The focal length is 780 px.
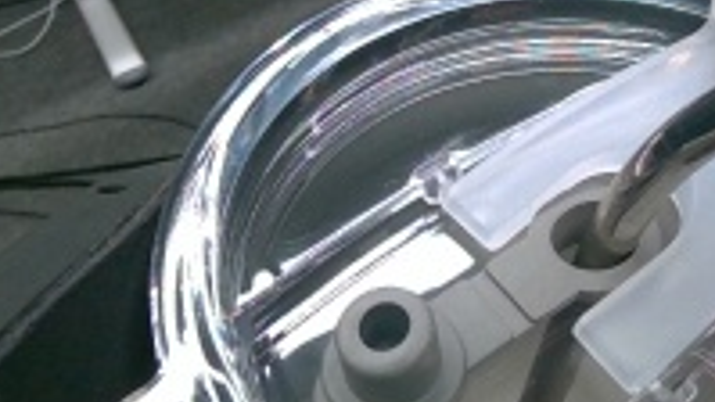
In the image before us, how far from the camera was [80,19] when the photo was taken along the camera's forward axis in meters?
1.923

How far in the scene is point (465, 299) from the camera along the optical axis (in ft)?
0.287

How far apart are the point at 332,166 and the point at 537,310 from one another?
4.0 centimetres

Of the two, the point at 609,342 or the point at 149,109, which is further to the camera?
the point at 149,109

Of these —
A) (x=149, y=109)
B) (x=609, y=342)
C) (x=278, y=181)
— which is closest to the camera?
(x=609, y=342)

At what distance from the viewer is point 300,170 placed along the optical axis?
0.353ft

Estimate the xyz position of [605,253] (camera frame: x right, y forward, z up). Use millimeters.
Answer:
(27, 83, -6)

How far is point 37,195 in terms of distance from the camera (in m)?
1.536

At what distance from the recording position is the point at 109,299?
0.082 meters

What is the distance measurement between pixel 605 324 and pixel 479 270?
0.015 meters

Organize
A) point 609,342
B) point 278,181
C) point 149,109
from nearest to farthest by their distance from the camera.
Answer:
1. point 609,342
2. point 278,181
3. point 149,109

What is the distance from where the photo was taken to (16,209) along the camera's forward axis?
4.980ft

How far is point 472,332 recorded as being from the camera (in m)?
0.086

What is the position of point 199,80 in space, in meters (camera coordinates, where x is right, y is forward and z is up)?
(-0.315, 1.685, 0.250)

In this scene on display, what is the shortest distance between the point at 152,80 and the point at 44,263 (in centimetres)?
169.9

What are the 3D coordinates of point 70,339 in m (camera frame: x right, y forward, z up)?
(-0.025, 0.076, -0.012)

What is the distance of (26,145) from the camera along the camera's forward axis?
164.0 centimetres

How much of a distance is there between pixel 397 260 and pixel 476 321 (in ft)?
0.041

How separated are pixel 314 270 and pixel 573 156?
33 mm

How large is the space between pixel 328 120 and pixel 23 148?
1650mm

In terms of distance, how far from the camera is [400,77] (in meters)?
0.119

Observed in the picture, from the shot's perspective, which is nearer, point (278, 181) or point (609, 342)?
point (609, 342)
